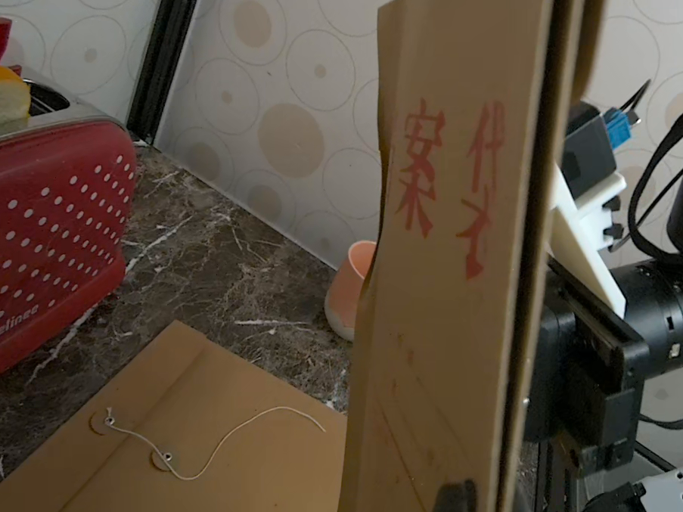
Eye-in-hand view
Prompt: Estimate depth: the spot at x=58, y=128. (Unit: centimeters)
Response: 43.0

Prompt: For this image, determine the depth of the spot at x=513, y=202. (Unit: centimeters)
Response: 6.5

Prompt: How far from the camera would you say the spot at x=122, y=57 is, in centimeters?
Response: 78.0

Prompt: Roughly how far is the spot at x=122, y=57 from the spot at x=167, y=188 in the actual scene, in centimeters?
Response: 18.3

